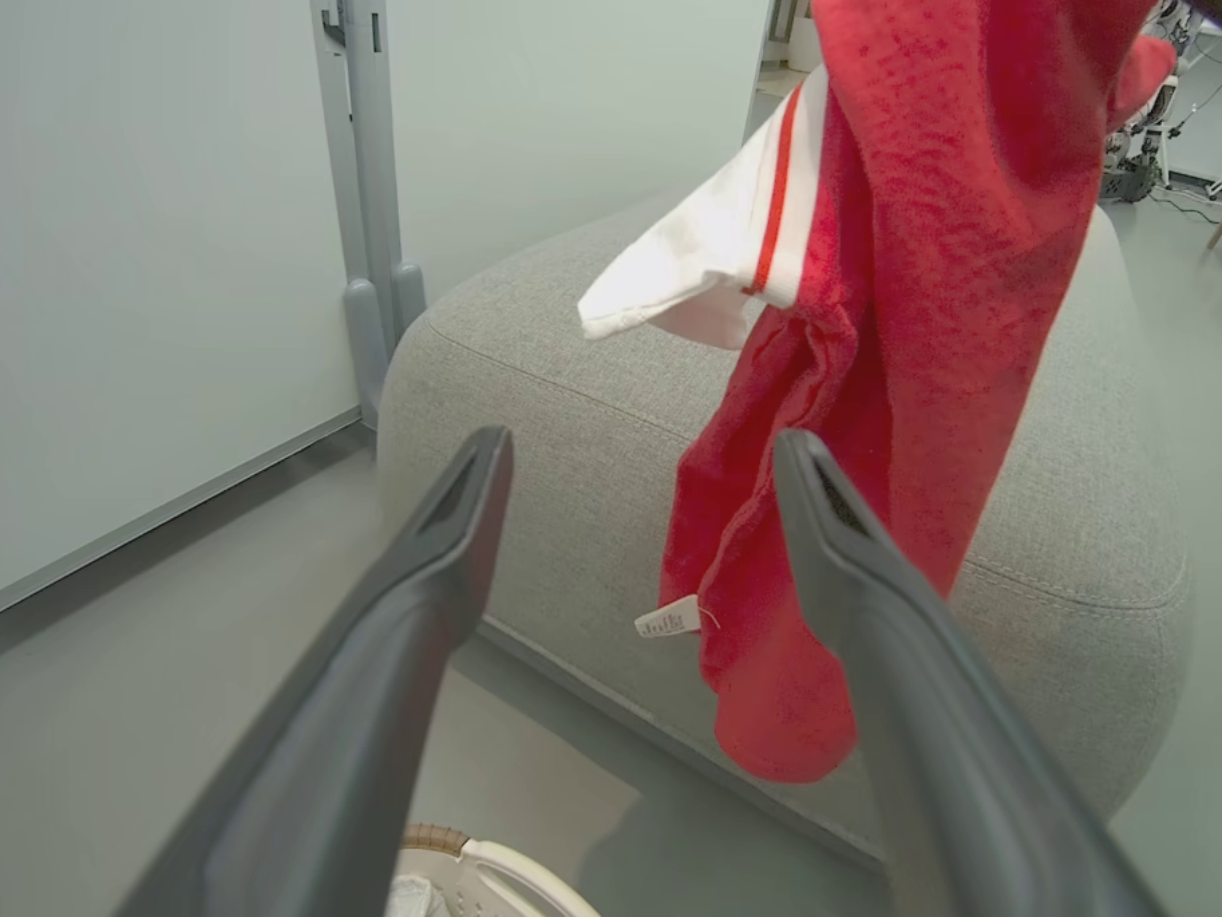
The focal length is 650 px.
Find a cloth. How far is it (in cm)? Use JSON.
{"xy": [894, 212], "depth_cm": 15.0}
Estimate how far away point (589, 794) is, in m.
0.522
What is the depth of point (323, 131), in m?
0.635
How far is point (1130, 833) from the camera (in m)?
0.539
